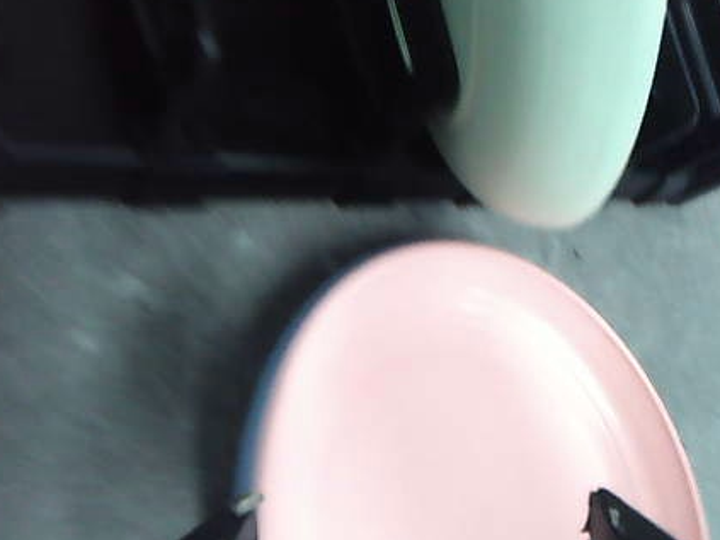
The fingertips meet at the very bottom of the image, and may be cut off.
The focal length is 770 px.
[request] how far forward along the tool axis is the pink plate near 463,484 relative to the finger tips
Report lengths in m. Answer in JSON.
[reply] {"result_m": 0.147}
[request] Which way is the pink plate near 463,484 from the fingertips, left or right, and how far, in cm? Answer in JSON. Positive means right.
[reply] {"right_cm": 1.4}
